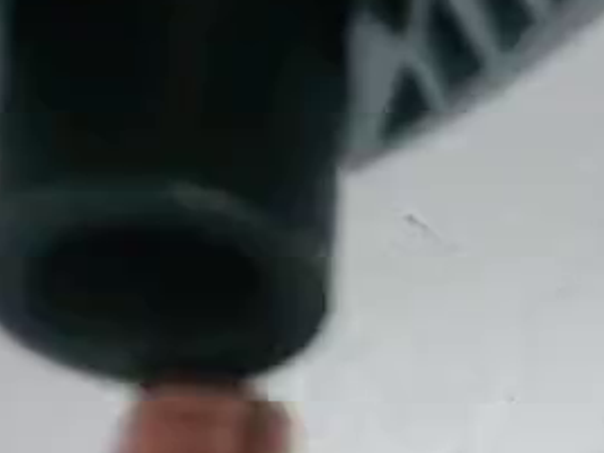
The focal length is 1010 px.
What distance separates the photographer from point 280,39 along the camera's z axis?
0.215 ft

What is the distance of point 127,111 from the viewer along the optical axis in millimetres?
62

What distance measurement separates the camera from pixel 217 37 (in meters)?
0.064

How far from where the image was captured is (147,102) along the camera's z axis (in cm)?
6.2

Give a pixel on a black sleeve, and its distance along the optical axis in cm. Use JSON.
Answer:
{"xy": [154, 129], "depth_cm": 6.2}

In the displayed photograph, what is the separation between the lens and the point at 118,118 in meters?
0.062
